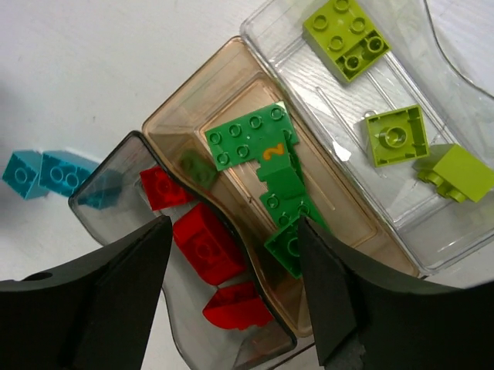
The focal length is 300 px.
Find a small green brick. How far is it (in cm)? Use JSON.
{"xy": [397, 131], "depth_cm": 18.5}
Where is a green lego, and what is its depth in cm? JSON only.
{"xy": [340, 34], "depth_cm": 18.2}
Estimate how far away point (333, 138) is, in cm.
21.5
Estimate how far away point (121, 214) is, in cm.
23.2
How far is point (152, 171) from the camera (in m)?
0.227
